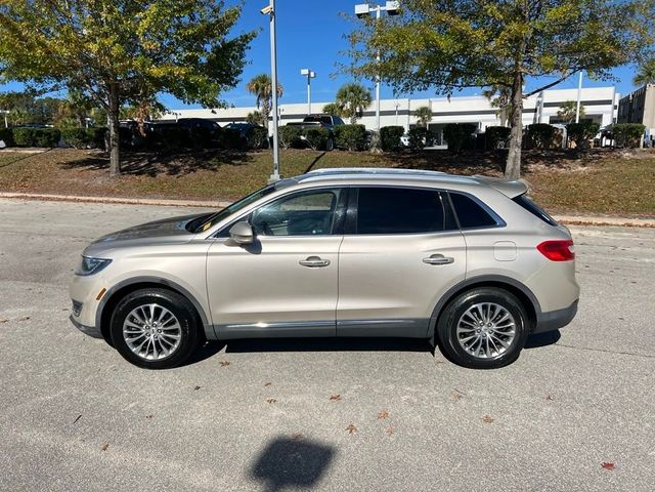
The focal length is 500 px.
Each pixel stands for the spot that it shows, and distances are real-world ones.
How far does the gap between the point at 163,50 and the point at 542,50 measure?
1135 cm

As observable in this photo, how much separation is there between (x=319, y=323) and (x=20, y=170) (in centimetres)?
2008

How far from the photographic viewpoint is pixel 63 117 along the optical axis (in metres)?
58.7

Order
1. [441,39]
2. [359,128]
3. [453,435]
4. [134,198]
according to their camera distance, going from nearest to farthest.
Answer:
[453,435], [441,39], [134,198], [359,128]

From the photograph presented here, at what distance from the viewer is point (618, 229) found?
1134 centimetres

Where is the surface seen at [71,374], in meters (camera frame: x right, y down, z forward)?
(-2.07, 1.03, 4.05)

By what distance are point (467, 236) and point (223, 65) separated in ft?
51.5

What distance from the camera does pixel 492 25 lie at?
13.6 m

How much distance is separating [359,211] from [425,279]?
75 cm

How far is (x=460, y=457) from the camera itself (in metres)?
3.02

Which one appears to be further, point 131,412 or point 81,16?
point 81,16

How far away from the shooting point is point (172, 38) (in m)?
15.7

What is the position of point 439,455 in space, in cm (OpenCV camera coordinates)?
(68, 127, 304)

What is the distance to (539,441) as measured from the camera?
3178mm

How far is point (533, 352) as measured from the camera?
4.52 meters

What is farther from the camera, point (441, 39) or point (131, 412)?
point (441, 39)

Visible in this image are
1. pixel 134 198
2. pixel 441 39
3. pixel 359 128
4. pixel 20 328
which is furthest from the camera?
pixel 359 128

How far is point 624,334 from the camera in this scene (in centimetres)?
488

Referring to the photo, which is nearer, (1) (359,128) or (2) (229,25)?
(2) (229,25)

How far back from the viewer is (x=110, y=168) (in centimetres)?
1919

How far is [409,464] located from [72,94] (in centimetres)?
2017

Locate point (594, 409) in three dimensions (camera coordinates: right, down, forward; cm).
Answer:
(188, 115, 354)

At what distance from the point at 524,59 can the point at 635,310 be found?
34.1 ft
